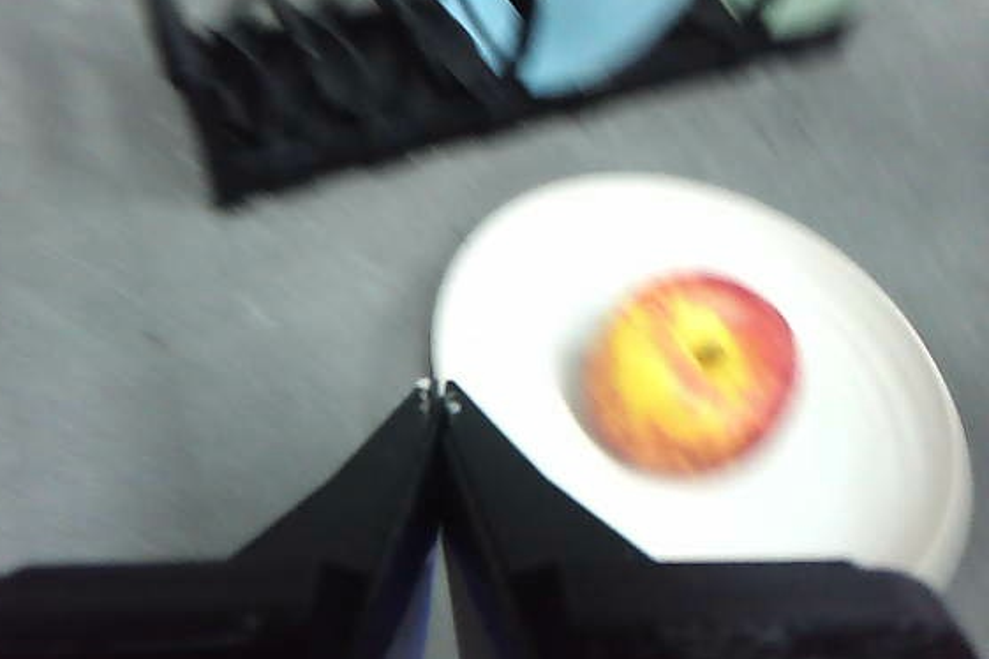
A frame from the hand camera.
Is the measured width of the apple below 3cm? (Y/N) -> N
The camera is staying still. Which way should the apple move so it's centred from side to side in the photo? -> left
